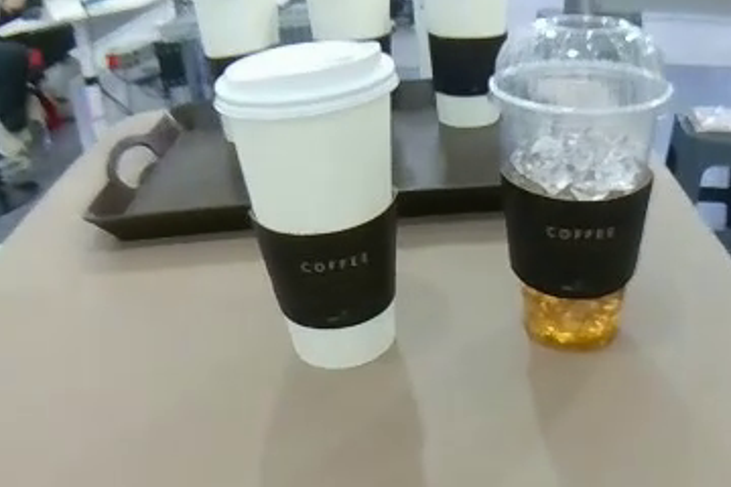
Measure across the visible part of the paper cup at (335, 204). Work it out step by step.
Actual size: about 7.3 cm
Opposite edges: (250, 204), (394, 204)
Apparent size = 394 - 250 = 144 px
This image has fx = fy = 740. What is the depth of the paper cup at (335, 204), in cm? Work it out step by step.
Depth = focal length * actual size / apparent size = 740 * 7.3 / 144 = 37.5 cm
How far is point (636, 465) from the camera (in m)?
0.337
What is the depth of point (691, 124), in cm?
200.7
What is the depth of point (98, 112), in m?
2.250
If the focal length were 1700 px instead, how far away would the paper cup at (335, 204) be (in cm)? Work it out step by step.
Depth = focal length * actual size / apparent size = 1700 * 7.3 / 144 = 86.2 cm
